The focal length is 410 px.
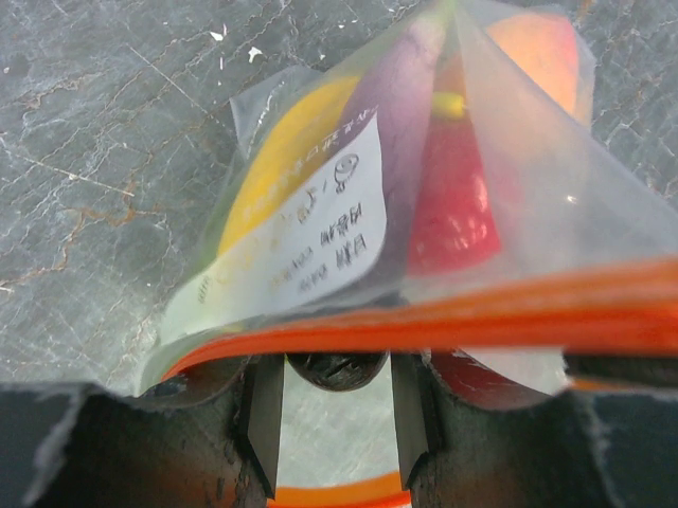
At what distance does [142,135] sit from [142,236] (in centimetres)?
6.3

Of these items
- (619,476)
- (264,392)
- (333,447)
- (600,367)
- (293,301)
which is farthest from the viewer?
(333,447)

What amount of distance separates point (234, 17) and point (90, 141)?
4.78 inches

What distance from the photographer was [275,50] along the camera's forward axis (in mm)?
277

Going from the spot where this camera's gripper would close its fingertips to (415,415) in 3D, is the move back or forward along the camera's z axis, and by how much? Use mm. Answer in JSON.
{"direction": "back", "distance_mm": 63}

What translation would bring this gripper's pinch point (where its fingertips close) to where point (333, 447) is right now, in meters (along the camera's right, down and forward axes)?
(-0.006, 0.121, 0.148)

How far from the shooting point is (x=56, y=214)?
0.812 feet

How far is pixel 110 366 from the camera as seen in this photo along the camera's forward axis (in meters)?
0.258

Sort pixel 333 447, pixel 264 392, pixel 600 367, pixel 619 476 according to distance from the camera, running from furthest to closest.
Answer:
pixel 333 447 → pixel 264 392 → pixel 600 367 → pixel 619 476

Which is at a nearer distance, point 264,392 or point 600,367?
point 600,367

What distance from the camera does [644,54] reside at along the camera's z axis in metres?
0.355

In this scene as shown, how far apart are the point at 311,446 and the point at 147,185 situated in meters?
0.209

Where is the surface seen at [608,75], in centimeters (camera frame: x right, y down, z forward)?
(22.3, -15.1, 34.6)

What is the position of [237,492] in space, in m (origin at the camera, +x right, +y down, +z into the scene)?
(-0.019, 0.043, 0.073)

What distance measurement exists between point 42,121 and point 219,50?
0.377ft

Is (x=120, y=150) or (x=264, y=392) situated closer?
(x=264, y=392)

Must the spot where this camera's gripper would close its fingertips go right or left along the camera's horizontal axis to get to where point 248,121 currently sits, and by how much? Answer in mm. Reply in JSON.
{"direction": "left", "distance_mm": 62}

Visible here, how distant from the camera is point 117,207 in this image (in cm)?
25.6

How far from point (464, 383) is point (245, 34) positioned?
0.273 metres

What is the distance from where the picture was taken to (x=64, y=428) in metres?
0.032

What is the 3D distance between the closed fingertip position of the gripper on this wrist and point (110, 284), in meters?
0.180

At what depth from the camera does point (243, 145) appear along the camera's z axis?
273 mm

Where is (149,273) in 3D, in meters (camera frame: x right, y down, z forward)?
(-0.124, 0.013, 0.262)

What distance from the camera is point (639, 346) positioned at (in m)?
0.062

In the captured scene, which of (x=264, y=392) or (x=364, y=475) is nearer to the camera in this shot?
(x=264, y=392)

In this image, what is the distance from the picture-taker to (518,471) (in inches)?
1.74

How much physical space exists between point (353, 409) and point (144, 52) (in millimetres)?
276
